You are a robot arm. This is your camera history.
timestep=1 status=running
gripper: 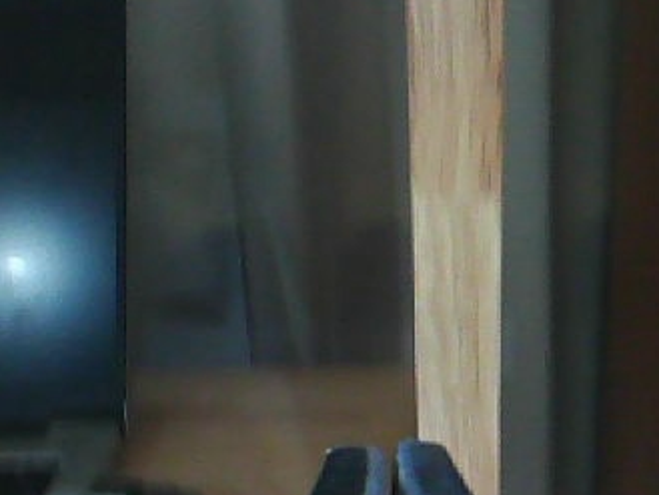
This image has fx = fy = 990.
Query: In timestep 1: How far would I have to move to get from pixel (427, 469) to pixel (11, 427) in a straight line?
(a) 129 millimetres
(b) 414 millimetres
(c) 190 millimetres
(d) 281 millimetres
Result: b
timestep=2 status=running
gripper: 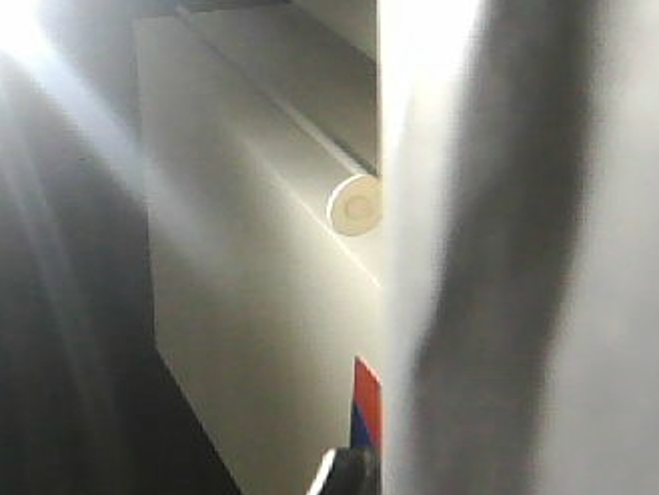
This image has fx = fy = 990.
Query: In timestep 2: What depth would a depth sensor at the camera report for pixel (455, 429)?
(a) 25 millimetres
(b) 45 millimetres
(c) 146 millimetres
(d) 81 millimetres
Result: d
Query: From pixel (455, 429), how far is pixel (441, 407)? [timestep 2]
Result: 2 millimetres
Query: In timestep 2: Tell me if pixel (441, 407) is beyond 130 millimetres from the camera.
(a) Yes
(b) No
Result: b
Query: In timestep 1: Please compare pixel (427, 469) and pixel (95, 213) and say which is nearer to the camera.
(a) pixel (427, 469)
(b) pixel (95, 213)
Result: a
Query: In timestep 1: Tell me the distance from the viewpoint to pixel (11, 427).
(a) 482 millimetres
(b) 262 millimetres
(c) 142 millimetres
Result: a
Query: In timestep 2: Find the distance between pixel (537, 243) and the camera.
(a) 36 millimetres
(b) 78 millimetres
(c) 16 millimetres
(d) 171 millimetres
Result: b
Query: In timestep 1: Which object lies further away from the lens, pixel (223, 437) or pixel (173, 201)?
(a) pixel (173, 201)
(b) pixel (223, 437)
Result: a
